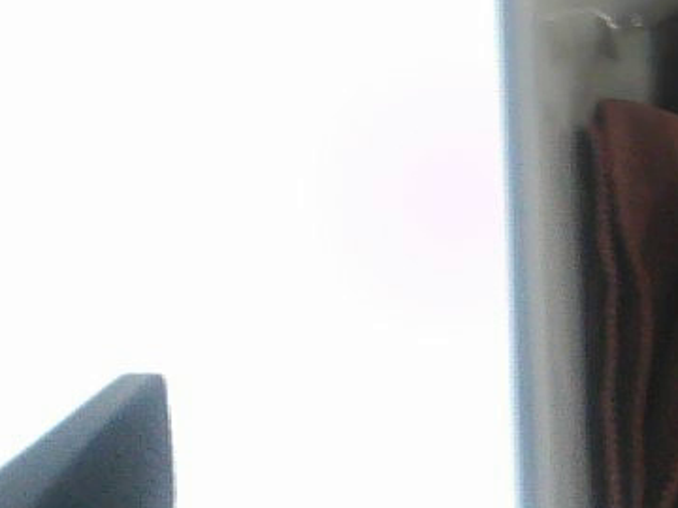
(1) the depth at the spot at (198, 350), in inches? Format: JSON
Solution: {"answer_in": 17.4}
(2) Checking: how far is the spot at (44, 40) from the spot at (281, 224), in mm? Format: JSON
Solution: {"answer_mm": 158}
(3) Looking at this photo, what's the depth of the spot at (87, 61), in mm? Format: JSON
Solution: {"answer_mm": 475}
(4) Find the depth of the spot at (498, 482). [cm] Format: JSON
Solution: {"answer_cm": 40.0}
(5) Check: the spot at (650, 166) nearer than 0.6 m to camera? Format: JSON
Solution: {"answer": true}
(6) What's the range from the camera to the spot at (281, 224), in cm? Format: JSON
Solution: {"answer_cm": 43.9}
